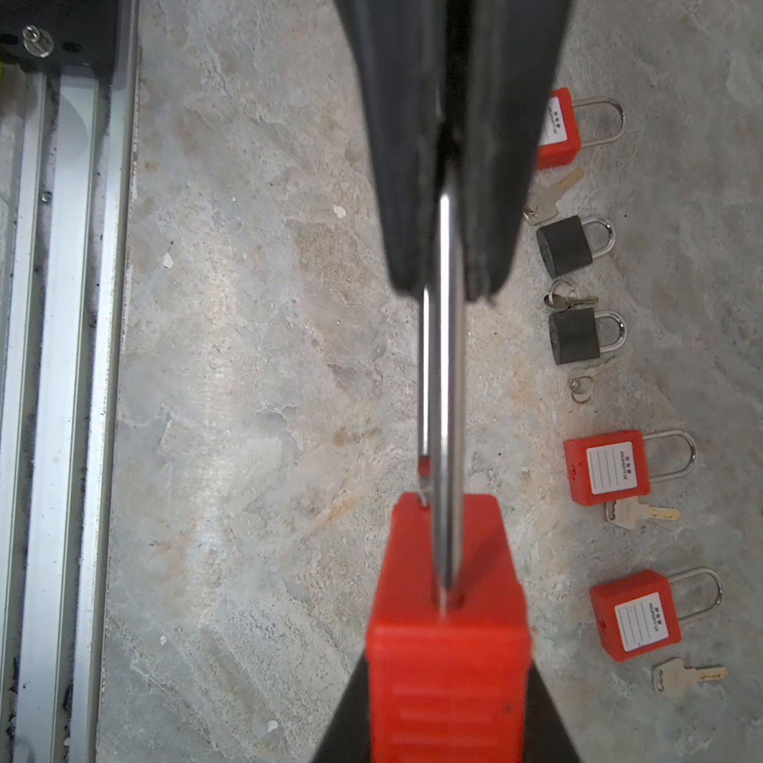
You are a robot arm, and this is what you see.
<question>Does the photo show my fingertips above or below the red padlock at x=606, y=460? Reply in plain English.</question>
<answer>In the photo, the fingertips are below the red padlock at x=606, y=460.</answer>
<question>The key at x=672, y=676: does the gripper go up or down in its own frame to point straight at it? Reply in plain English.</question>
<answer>In the gripper frame, pointing straight at the key at x=672, y=676 requires the gripper to move down.</answer>
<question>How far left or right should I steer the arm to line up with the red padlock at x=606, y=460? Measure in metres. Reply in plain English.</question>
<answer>To line the gripper up with the red padlock at x=606, y=460, it needs to move 0.112 m right.</answer>
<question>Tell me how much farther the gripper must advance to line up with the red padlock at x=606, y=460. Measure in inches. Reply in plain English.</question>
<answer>Projected onto the approach axis, the distance from the fingertips to the red padlock at x=606, y=460 comes to 6.7 in.</answer>
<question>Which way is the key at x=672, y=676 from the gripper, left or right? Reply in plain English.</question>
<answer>In this image, the key at x=672, y=676 sits on the gripper's right.</answer>
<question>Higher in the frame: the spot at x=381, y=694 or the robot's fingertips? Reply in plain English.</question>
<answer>In the frame, the robot's fingertips appear higher than the spot at x=381, y=694.</answer>
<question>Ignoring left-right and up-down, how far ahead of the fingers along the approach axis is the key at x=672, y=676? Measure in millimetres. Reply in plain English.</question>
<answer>The axial distance from the jaws to the key at x=672, y=676 is 125 mm.</answer>
